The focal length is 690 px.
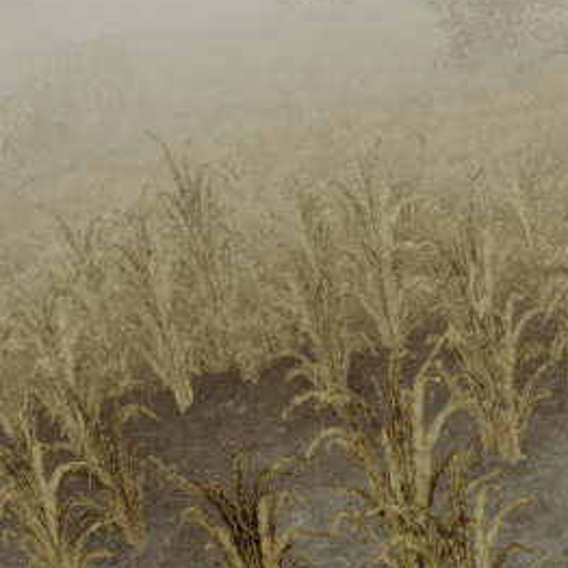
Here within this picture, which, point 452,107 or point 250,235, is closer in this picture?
point 250,235

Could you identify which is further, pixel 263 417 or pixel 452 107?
pixel 452 107

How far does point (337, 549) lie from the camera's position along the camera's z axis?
4.56 metres

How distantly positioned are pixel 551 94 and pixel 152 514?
8.04m

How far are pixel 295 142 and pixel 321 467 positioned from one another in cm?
679

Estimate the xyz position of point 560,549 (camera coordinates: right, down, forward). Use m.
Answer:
(1.54, 1.40, 4.16)

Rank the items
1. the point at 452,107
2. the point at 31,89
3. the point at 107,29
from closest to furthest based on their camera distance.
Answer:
the point at 452,107 < the point at 31,89 < the point at 107,29

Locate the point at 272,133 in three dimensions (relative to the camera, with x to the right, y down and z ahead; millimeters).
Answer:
(-201, -2685, 11890)

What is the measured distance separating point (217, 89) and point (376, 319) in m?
12.0

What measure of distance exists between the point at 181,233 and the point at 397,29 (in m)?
15.8

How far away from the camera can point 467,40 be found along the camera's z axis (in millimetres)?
11984

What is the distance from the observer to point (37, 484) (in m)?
4.24

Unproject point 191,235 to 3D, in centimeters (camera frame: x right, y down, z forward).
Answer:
(-80, -48, 621)

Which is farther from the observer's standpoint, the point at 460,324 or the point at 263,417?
the point at 263,417

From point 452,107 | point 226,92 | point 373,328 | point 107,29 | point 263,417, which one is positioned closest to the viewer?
point 263,417

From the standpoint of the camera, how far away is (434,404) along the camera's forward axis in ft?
17.6

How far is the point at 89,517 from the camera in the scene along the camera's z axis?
188 inches

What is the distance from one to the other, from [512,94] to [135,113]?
856 cm

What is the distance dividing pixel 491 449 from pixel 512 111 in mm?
6480

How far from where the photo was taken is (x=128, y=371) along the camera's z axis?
670 centimetres

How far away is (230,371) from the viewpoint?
6.39 metres

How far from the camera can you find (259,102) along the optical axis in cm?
1477

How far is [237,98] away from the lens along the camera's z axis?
1458 cm
